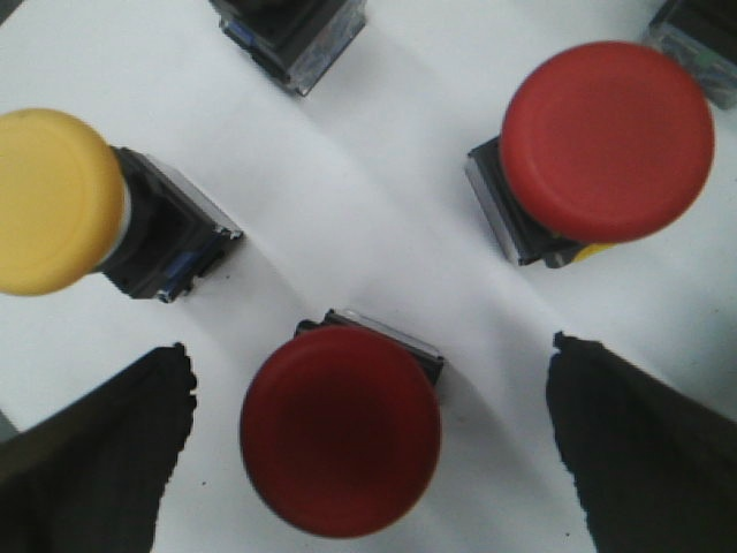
The z-distance from the camera to the red button at (607, 131) is 4 inches.
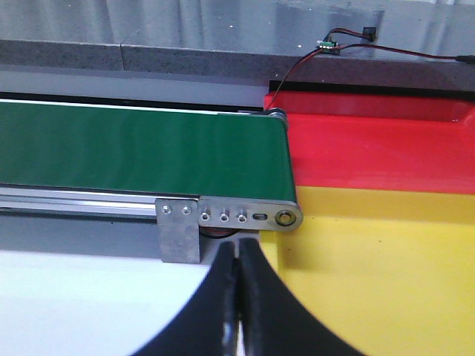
The z-distance from the camera to the metal bracket at (177, 214) is 11 inches.
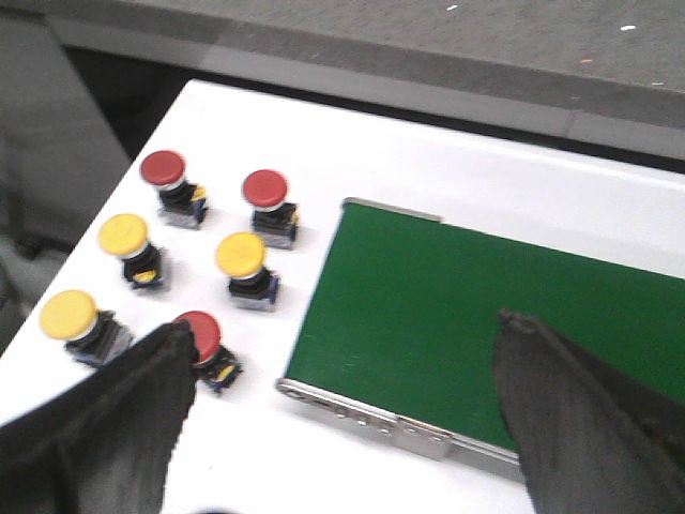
The z-distance from the camera to the yellow button at (67, 315) is 14 inches.
